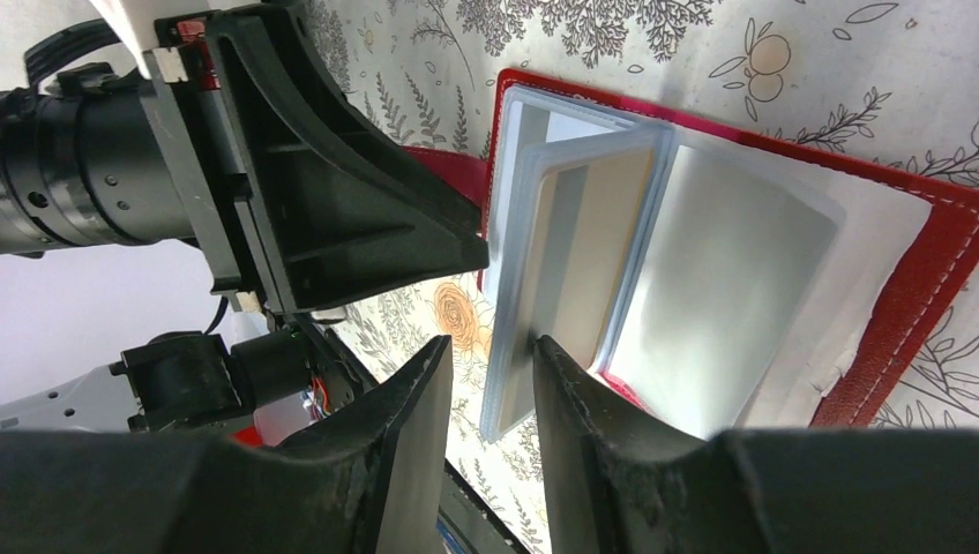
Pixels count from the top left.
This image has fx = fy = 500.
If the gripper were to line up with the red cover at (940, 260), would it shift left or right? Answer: right
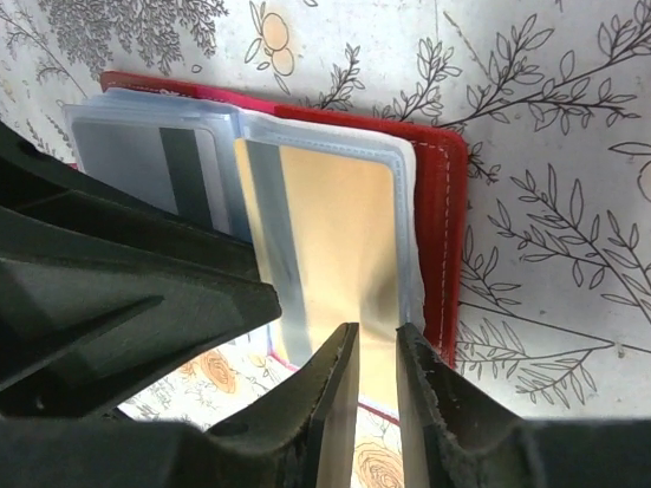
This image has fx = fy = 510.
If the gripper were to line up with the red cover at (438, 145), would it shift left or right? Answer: right
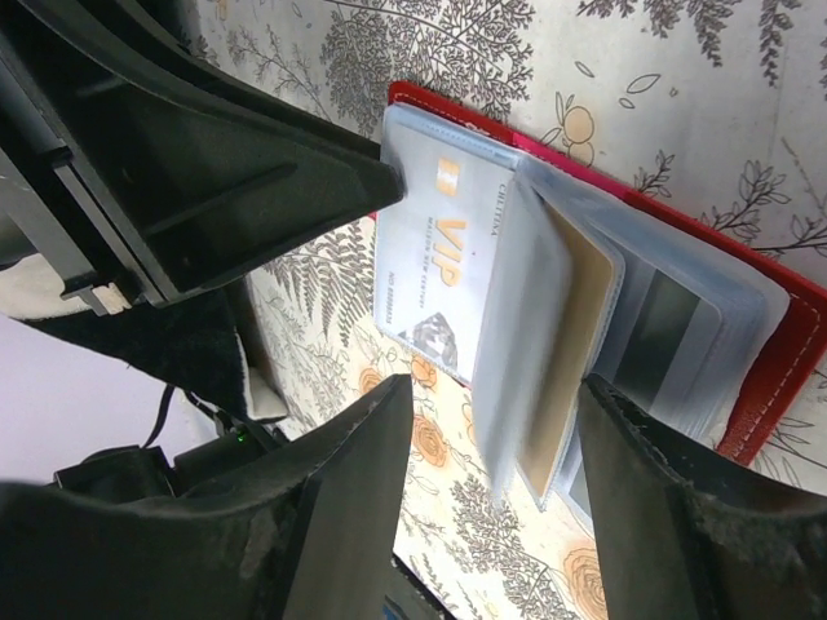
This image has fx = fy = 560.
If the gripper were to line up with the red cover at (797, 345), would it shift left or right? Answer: right
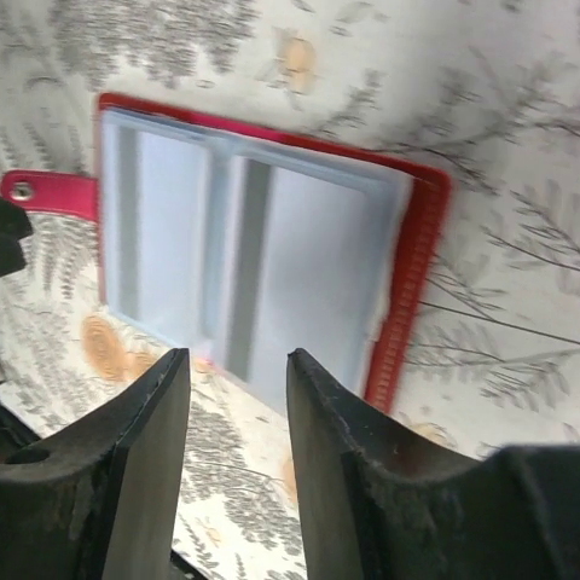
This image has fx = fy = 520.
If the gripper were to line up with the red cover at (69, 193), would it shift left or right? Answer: left
